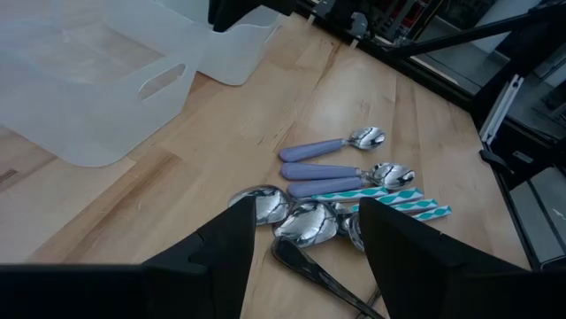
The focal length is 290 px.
Please identify which of the surface at x=349, y=238 and the surface at x=256, y=50 is nearest the camera.
the surface at x=349, y=238

How far do you reckon the surface at x=195, y=129 is from the surface at x=113, y=97 in cm?
9.9 cm

The surface at x=351, y=90 or the surface at x=195, y=129, which one's closer?
the surface at x=195, y=129

Estimate the camera's range to the surface at x=454, y=185. Use cm.
39.7 cm

How far is the surface at x=359, y=128 from me, looking through this camera in cm?
39.5 cm

Could you estimate how far the surface at x=113, y=97 is from the camera in cm?
18.0 cm

